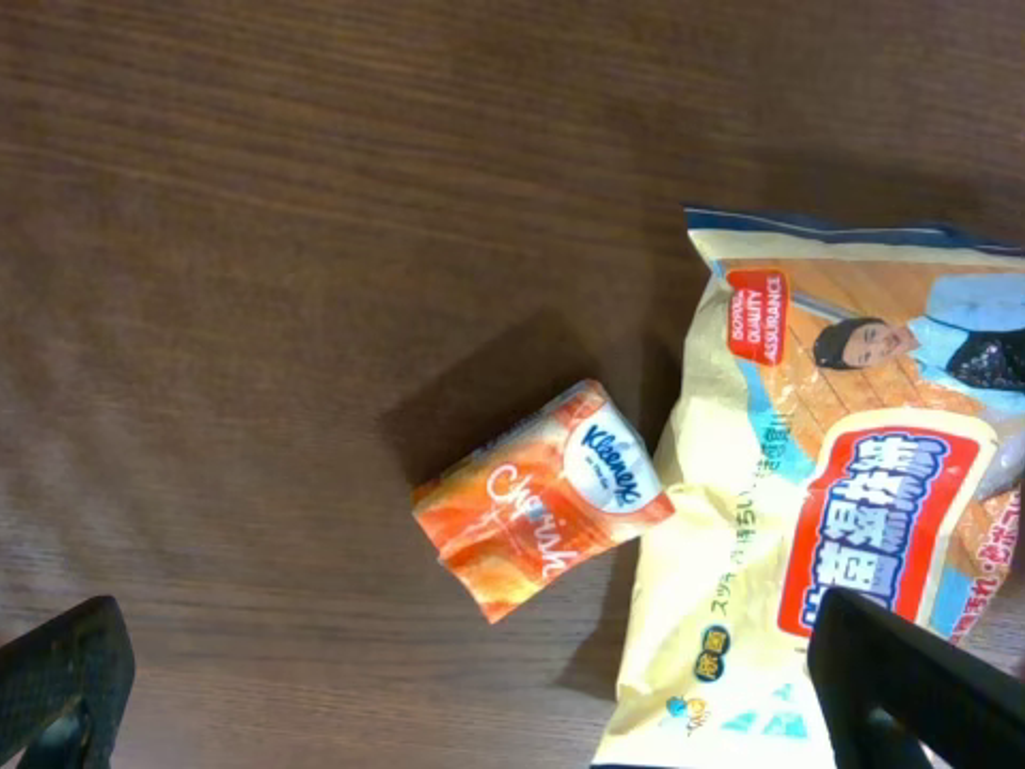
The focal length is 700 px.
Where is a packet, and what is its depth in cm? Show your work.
Location: (846, 438)
Endpoints: (660, 478), (1016, 539)
Span in the image = sqrt((1016 - 660)^2 + (539 - 478)^2) = 361 px
Physical span ≈ 11.8 cm
Depth = focal length * physical span / span in the image = 700 * 11.8 / 361 = 22.9 cm
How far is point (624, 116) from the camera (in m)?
0.233
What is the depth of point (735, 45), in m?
0.230
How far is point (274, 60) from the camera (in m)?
0.224
